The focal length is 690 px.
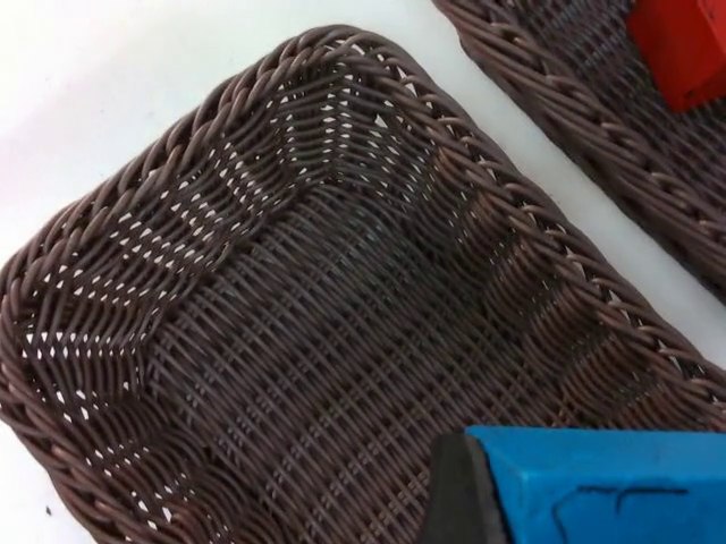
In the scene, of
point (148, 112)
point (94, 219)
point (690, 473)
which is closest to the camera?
point (690, 473)

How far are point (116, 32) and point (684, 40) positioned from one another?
0.25 metres

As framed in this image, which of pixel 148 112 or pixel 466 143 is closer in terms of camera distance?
pixel 466 143

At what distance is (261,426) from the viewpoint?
28.3cm

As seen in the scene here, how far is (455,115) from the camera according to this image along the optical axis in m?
0.26

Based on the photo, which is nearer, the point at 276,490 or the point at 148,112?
the point at 276,490

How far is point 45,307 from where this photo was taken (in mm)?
247

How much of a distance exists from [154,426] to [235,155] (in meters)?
0.11

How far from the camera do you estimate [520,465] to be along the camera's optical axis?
9.0 cm

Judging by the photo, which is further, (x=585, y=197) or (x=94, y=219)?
(x=585, y=197)

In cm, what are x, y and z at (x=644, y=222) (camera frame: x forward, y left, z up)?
(29.2, -11.9, 2.9)

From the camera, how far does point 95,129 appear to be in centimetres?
32.1

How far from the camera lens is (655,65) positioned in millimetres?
301

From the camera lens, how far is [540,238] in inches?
9.78

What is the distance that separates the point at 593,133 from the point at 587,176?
66 mm

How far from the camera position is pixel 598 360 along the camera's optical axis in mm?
261

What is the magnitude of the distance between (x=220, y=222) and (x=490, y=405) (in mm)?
134

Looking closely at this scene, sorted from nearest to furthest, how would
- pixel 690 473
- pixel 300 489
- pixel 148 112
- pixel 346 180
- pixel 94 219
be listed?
pixel 690 473 → pixel 94 219 → pixel 300 489 → pixel 346 180 → pixel 148 112

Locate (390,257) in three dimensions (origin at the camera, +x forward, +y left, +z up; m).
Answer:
(0.296, -0.013, 0.015)

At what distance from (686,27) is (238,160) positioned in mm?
182

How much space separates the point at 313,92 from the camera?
26.8 centimetres

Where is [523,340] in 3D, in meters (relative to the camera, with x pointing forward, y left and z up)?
(0.287, -0.067, -0.020)

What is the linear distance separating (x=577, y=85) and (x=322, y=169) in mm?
107
